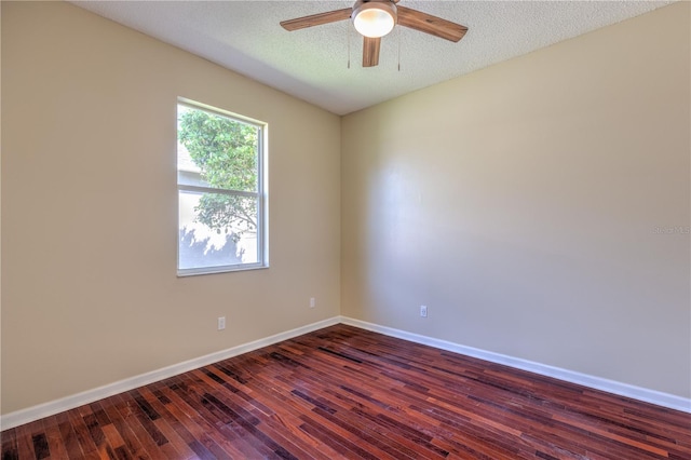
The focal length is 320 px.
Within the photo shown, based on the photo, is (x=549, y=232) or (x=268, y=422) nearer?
(x=268, y=422)

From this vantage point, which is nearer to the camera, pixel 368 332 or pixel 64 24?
pixel 64 24

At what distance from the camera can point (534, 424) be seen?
203 centimetres

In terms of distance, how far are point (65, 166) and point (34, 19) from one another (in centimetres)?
94

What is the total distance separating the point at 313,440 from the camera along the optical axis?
1.89 m

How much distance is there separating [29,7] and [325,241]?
3.13m

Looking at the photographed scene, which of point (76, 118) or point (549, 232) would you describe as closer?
point (76, 118)

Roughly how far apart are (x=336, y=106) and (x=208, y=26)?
5.85 ft

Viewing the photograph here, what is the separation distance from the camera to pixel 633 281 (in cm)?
235

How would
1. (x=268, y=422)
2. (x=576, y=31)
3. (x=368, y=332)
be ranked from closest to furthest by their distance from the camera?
(x=268, y=422) < (x=576, y=31) < (x=368, y=332)

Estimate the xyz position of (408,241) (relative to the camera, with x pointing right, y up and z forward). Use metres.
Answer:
(0.71, -0.13, 3.60)

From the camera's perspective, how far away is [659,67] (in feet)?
7.38

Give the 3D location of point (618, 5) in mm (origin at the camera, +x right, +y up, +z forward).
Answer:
(1873, 1540, 2213)

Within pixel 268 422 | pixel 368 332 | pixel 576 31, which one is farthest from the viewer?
pixel 368 332

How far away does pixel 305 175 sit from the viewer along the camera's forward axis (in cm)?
386

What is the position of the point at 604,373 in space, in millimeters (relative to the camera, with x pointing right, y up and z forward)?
(1976, -1093, 2461)

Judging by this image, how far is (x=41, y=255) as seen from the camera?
2092mm

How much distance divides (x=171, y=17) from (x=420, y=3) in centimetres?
180

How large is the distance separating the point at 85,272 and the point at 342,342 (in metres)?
2.38

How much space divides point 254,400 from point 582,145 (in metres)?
3.16

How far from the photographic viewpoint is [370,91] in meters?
3.53

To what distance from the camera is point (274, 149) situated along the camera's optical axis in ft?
11.5

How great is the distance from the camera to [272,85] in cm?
344
